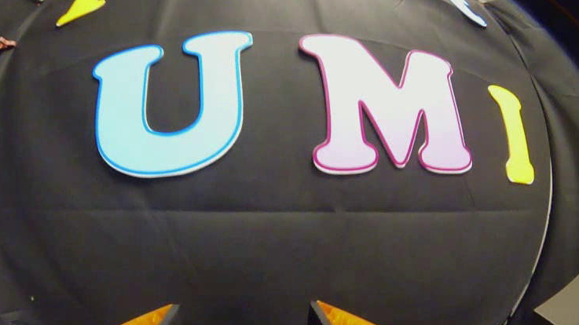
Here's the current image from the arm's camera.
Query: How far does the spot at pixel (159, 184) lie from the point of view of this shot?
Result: 40.8 centimeters.
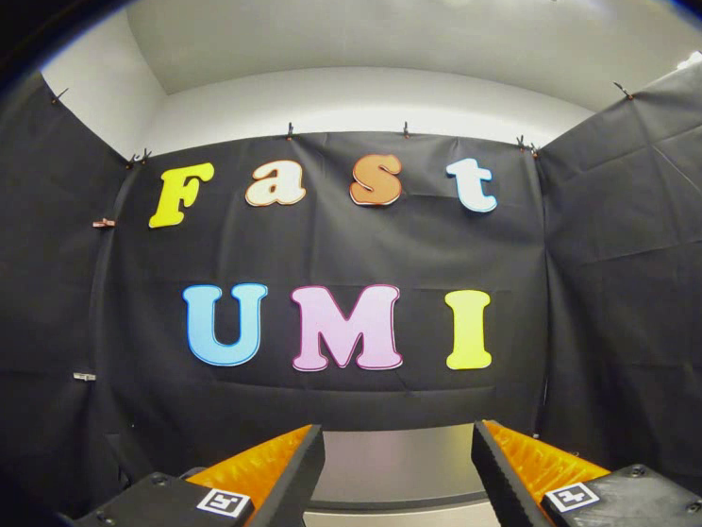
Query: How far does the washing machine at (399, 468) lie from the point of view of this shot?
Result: 34.7 centimeters.
